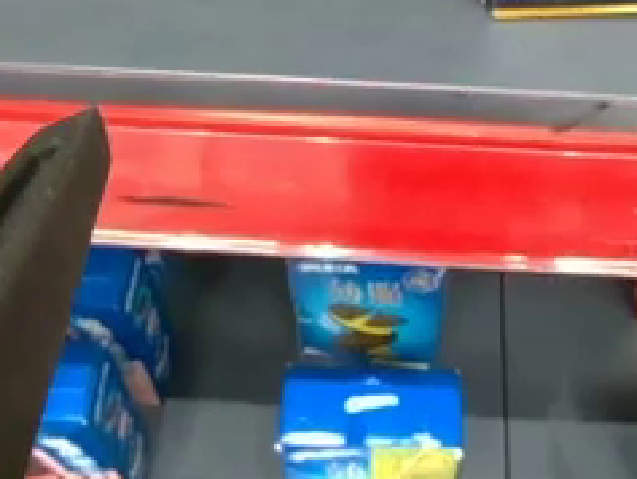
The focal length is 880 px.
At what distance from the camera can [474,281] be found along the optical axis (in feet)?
2.126

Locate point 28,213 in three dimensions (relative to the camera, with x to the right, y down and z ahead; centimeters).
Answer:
(-3.2, -0.3, 10.1)

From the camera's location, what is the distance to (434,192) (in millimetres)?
227

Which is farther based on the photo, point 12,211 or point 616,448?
point 616,448

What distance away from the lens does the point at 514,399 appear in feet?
1.972

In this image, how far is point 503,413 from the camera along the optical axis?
59.8cm

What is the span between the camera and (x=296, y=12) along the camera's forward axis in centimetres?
24.1

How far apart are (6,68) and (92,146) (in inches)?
5.19

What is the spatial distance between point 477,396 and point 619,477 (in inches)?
4.11

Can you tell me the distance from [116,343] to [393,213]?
0.328 metres

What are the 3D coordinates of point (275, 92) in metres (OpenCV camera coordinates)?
(-0.011, -0.038, 0.228)

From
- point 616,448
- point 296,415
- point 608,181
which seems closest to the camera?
point 608,181

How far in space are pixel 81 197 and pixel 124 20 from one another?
0.141 meters

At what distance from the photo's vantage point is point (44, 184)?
10.5 centimetres

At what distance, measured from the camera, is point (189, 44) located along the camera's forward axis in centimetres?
23.6

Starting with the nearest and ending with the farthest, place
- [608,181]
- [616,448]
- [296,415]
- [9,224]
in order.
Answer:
[9,224], [608,181], [296,415], [616,448]

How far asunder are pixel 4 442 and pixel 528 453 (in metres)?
0.532

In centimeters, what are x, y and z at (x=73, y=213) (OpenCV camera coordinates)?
(-3.0, -0.3, 11.2)

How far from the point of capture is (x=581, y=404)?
59.5 cm

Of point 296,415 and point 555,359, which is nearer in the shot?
point 296,415

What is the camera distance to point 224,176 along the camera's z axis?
232mm

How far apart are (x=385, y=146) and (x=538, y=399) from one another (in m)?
0.422

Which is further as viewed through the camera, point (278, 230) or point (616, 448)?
point (616, 448)
